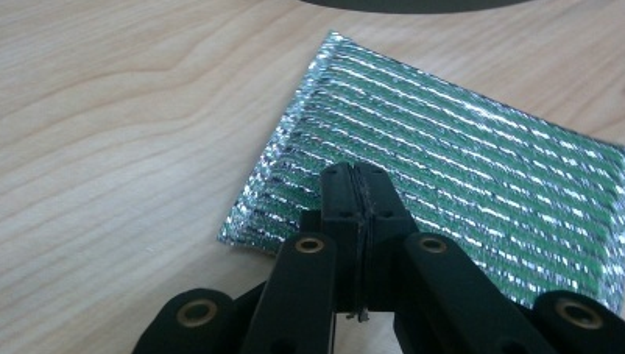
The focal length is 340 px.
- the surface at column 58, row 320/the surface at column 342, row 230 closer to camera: The surface at column 342, row 230.
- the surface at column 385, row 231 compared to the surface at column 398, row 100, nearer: The surface at column 385, row 231.
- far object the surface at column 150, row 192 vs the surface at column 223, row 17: The surface at column 223, row 17.
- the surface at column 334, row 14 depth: 16.1 centimetres.
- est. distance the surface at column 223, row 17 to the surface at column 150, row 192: 8.7 centimetres.
